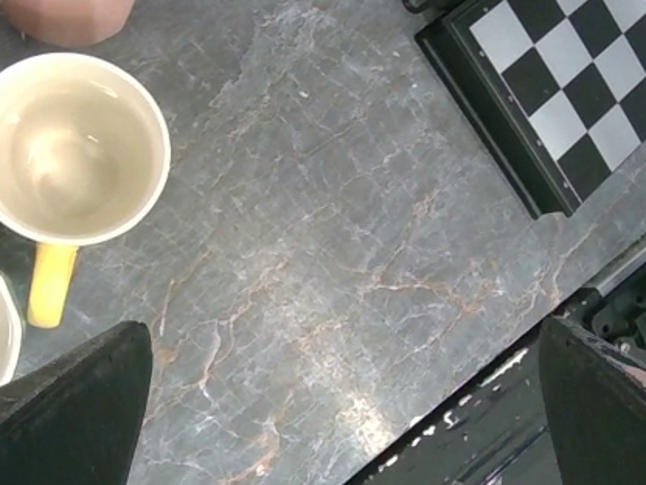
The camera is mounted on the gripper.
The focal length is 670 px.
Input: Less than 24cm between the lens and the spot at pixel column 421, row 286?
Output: No.
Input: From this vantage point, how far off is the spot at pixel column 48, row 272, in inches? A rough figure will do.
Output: 11in.
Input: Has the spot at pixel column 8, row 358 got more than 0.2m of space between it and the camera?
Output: Yes.
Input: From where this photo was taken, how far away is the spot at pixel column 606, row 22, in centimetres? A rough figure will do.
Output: 46cm.
